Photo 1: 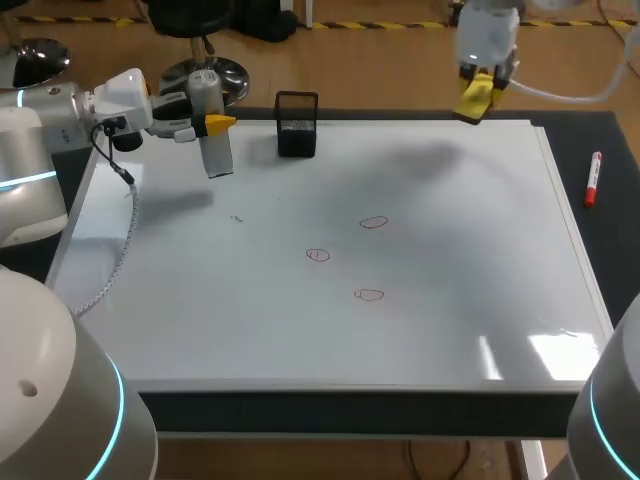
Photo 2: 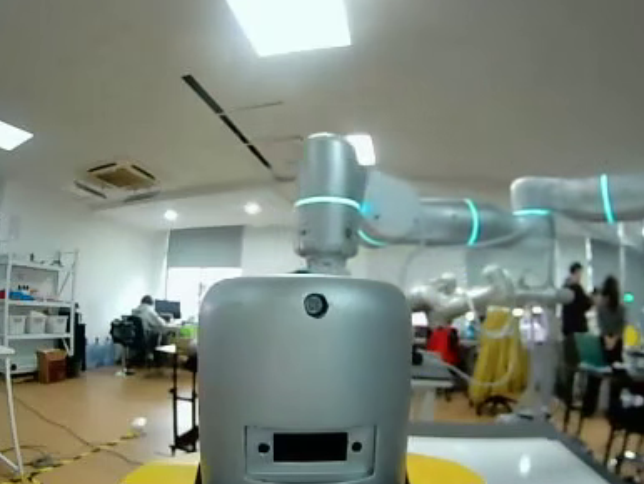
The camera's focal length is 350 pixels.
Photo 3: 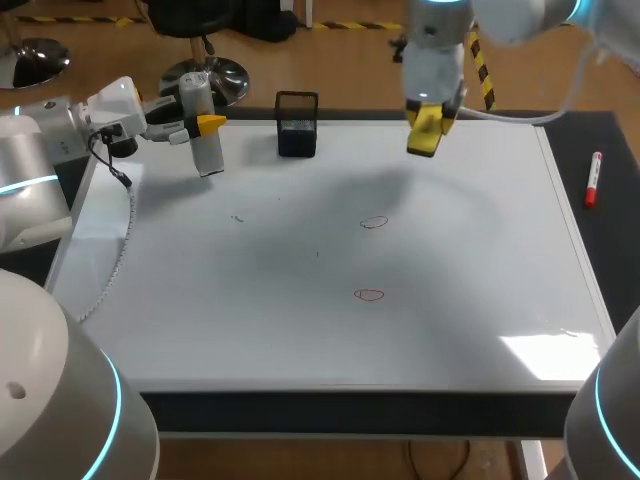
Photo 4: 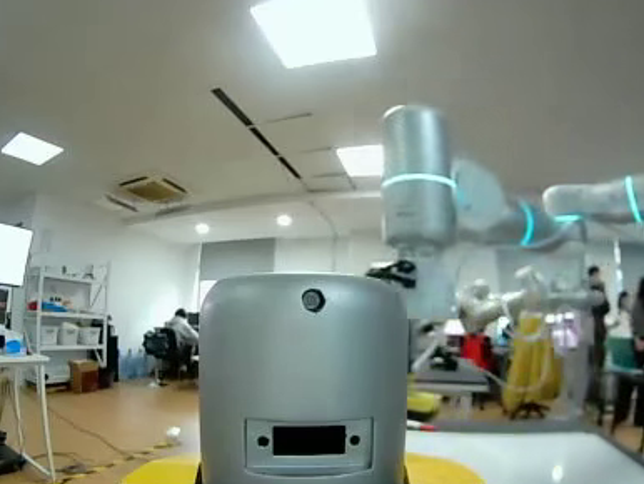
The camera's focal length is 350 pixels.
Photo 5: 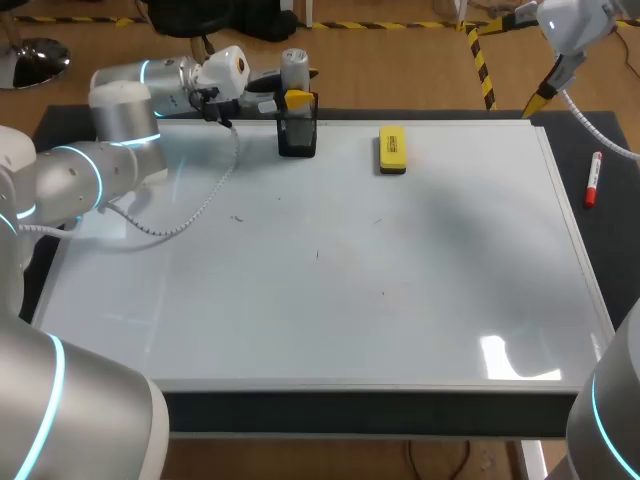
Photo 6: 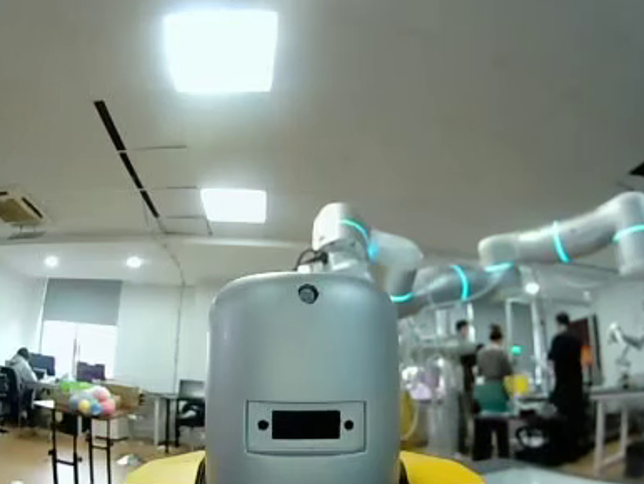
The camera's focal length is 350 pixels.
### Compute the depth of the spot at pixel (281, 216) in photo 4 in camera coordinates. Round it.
Around 4.9 m.

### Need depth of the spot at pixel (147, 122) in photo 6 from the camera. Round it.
2.2 m from the camera.

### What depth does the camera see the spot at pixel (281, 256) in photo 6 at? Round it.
Its depth is about 4.4 m.

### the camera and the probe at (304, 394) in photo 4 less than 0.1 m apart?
yes

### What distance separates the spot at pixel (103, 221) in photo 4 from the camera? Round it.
Estimated at 4.5 m.

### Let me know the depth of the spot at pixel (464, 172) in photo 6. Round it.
The camera is 2.9 m from the spot at pixel (464, 172) in photo 6.

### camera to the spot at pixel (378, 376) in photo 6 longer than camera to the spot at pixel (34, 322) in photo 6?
no

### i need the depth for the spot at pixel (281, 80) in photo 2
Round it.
Roughly 2.4 m.

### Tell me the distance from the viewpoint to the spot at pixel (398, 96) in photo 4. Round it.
2.5 m.

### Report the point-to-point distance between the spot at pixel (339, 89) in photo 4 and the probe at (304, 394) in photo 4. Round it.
roughly 2.7 m

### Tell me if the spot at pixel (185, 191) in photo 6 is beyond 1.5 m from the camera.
yes

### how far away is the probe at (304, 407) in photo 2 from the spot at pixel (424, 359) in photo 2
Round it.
It's about 2.1 m.

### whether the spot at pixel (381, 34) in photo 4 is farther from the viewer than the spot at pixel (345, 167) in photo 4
no

